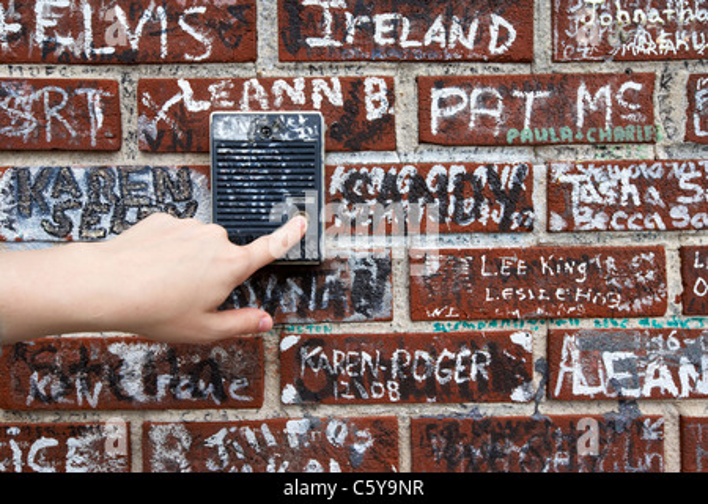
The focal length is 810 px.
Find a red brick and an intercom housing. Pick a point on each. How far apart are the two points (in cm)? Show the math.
Red brick: pixel (537, 284), depth ≈ 64.7 cm
Intercom housing: pixel (269, 177), depth ≈ 61.8 cm
Gap in the image plane ≈ 22.6 cm
Depth gap = 64.7 − 61.8 = 2.9 cm
Total distance = √(gap in the image plane² + depth gap²) = √(22.6² + 2.9²) = 22.8 cm
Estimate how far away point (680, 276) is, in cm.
64.6
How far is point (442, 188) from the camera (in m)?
0.64
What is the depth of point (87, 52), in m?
0.64
